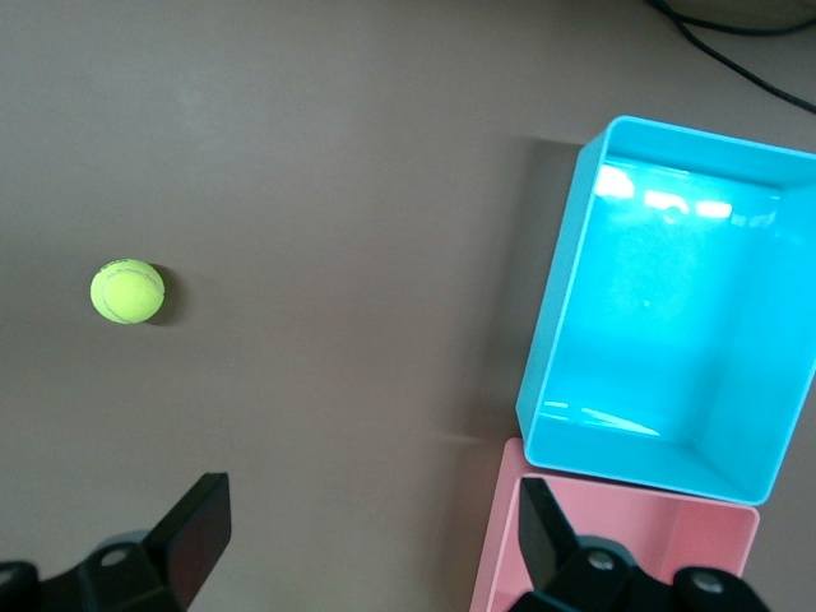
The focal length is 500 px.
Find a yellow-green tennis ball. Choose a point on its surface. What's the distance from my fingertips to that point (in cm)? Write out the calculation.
Where the fingertips would meet: pixel (378, 487), depth ≈ 16.4 cm
Yellow-green tennis ball: pixel (129, 287), depth ≈ 49.8 cm
Ahead = object depth - fingertip depth = 49.8 - 16.4 = 33.4 cm
Right of the fingertips ≈ -27.5 cm
Down from the fingertips ≈ -8.1 cm
Straight-line distance = √(ahead² + right² + down²) = √(33.4² + (-27.5)² + (-8.1)²) = 44.0 cm
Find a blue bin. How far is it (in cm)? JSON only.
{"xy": [670, 370], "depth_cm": 55.8}
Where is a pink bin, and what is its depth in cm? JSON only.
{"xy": [672, 532], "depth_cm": 58.9}
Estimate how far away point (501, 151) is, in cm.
51.3
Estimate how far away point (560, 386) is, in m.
0.56
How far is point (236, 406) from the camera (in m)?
0.57
